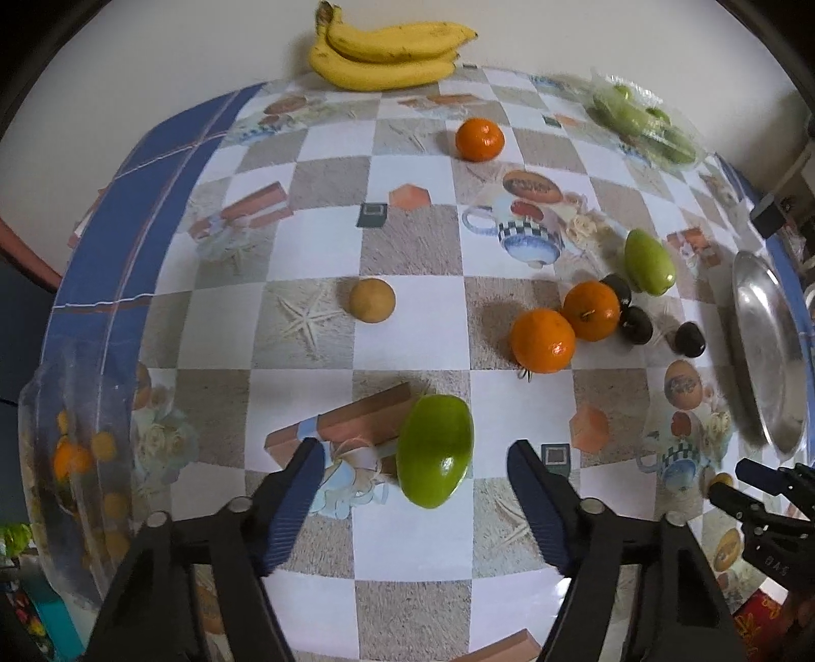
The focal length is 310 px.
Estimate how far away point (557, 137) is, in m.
0.239
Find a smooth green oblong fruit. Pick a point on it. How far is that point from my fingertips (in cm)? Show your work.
Where the fingertips would meet: at (412, 440), depth ≈ 13.1 cm
Smooth green oblong fruit: at (433, 450), depth ≈ 13.4 cm
Ahead = object depth - fingertip depth = 13.4 - 13.1 = 0.3 cm
Right of the fingertips ≈ 0.9 cm
Down from the fingertips ≈ 0.6 cm
Distance = √(ahead² + right² + down²) = √(0.3² + 0.9² + 0.6²) = 1.1 cm
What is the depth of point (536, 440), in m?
0.166
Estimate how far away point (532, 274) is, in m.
0.196
